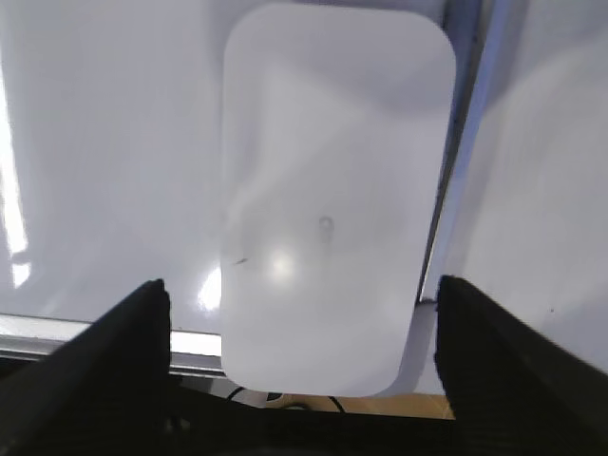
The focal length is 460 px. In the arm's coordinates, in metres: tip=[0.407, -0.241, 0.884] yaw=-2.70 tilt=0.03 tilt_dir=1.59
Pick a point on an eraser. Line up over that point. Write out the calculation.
Eraser: at (332, 189)
Spot straight below the gripper: (301, 260)
Gap right in the picture: about 0.008 m
Gap up in the picture: about 0.023 m
Picture right, in the arm's axes = (cos(yaw), sin(yaw)) = (cos(-2.70), sin(-2.70)) = (-0.904, -0.427)
Picture up, in the arm's axes = (-sin(yaw), cos(yaw)) = (0.427, -0.904)
Move = gap right * picture right + gap up * picture up = 0.008 * (-0.904, -0.427) + 0.023 * (0.427, -0.904) = (0.003, -0.024) m
New position = tip + move = (0.407, -0.241) + (0.003, -0.024) = (0.410, -0.265) m
Distance to move = sqrt(0.003^2 + (-0.024)^2) = 0.024 m
Lined up already (within 0.02 m)? 0.024 >= 0.02, so no
